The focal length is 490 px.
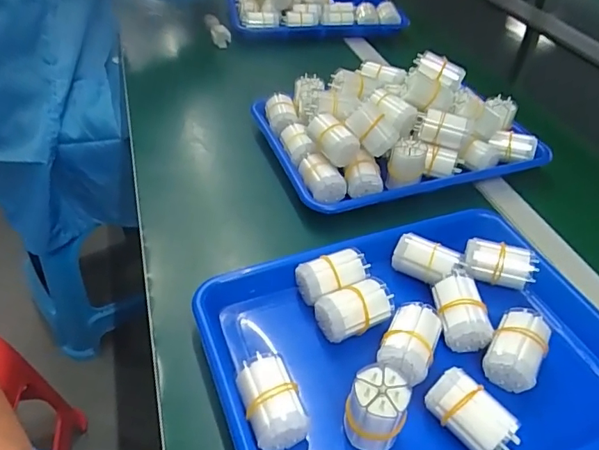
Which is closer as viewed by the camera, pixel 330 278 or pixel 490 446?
pixel 490 446

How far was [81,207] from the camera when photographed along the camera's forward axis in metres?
1.024

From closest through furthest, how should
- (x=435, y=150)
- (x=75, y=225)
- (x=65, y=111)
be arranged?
(x=435, y=150) → (x=65, y=111) → (x=75, y=225)

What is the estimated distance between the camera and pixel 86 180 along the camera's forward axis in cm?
94.4

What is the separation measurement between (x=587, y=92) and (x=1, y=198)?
1385 millimetres

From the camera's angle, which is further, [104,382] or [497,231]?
[104,382]

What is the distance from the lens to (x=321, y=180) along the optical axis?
0.538 meters

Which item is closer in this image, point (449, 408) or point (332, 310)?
point (449, 408)

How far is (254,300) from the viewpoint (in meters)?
0.454

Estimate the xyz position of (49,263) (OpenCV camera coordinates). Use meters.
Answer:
(-0.577, 0.089, 1.133)

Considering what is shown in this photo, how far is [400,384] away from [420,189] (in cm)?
27.9

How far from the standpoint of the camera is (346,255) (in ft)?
1.482

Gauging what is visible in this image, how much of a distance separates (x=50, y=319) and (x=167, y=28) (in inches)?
29.48

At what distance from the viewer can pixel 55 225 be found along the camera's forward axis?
98.8cm

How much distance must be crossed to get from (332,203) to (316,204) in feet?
0.054

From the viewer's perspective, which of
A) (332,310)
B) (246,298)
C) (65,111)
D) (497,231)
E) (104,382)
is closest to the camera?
(332,310)

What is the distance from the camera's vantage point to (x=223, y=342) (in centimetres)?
41.5

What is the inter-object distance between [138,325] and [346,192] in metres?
0.811

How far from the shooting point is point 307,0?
92.8cm

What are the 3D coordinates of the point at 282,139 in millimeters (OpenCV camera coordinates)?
(-22, -106, 608)

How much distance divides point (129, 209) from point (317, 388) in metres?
0.686

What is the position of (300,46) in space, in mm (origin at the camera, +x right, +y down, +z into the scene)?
(1, -329, 903)

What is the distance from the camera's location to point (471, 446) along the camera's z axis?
0.352 metres
